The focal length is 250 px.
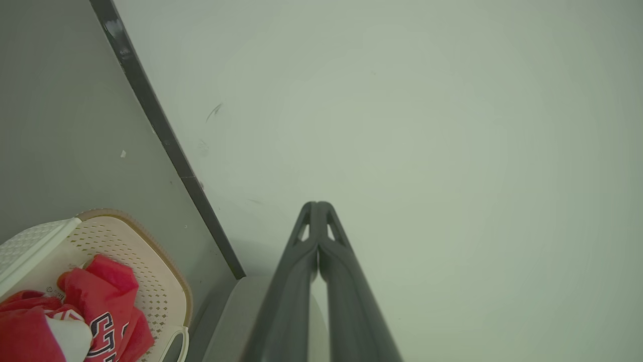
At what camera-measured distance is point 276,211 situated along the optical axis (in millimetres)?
675

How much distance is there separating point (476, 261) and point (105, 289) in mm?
832

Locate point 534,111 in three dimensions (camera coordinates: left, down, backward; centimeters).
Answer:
(-41.5, -12.2, -45.7)

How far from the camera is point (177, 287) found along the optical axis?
0.43 meters

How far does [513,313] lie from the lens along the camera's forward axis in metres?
0.78

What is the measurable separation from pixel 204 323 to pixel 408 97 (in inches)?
27.56

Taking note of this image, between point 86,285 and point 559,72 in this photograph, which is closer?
point 86,285

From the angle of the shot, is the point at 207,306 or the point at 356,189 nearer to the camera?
the point at 356,189

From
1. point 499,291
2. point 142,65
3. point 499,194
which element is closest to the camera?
point 142,65

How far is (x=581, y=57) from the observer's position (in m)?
0.40

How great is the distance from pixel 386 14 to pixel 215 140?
1.437 feet

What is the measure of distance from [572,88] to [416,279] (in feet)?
1.99

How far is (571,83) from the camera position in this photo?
1.385ft

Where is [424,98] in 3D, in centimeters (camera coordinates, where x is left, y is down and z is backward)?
(-20.2, -14.8, -47.4)

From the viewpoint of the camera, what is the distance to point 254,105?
52.1 centimetres

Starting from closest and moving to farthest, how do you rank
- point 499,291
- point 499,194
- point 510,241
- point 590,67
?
1. point 590,67
2. point 499,194
3. point 510,241
4. point 499,291

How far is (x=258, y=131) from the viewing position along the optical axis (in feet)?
1.81

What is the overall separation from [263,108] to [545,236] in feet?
2.49

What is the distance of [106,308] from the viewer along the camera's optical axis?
1.115 ft

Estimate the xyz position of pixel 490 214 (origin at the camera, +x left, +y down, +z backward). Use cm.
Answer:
(-41.6, 9.9, -59.2)

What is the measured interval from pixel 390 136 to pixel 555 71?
311 mm

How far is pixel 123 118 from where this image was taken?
1.617 feet

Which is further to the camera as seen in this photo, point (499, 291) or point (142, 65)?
point (499, 291)
